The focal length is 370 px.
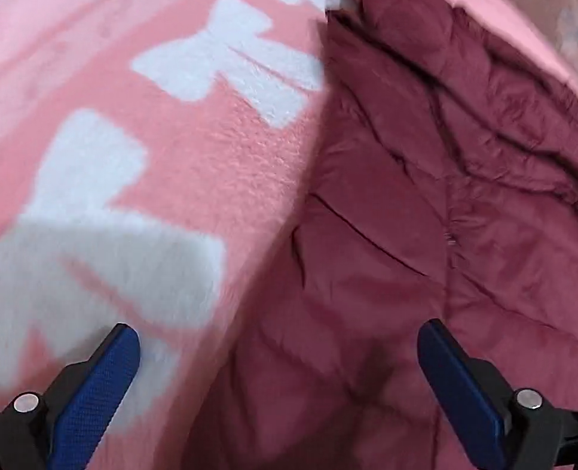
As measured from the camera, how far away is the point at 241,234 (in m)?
0.17

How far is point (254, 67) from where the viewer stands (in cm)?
21.6

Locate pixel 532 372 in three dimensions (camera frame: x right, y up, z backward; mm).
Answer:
(140, -80, -166)

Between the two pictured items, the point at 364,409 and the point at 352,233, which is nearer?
the point at 364,409

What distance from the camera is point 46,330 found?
115 mm

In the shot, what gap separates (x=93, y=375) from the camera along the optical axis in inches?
3.16

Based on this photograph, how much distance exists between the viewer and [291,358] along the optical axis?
0.14 metres

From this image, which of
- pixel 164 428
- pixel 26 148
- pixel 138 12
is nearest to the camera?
pixel 164 428

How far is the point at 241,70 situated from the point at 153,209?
11.3cm

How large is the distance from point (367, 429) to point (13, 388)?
5.49 inches

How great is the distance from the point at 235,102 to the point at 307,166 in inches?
2.18

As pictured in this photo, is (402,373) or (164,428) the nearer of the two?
(164,428)

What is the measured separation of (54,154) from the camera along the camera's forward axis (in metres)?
0.14

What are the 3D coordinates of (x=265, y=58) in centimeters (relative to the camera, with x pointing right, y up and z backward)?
(-1.5, 11.7, -22.5)

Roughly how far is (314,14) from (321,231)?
0.721ft

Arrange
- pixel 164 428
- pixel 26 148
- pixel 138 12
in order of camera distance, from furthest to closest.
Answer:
1. pixel 138 12
2. pixel 26 148
3. pixel 164 428

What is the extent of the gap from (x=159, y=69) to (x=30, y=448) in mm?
196

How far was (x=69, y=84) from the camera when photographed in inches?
6.32

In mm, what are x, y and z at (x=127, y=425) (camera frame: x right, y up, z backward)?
(-58, -71, -112)

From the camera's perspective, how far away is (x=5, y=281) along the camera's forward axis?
0.11 metres

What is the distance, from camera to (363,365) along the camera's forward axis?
0.478 feet

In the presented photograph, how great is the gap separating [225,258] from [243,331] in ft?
0.11

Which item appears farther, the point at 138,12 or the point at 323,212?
the point at 138,12
